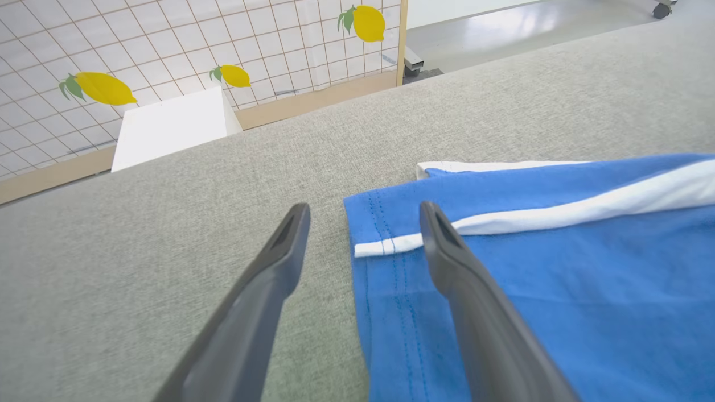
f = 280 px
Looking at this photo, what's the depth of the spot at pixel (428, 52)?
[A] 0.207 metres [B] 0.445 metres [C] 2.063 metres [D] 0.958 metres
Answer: [D] 0.958 metres
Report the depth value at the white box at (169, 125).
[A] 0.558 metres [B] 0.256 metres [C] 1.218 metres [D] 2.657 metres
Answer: [A] 0.558 metres
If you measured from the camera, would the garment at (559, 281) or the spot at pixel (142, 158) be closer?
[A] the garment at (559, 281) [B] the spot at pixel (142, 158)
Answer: [A] the garment at (559, 281)
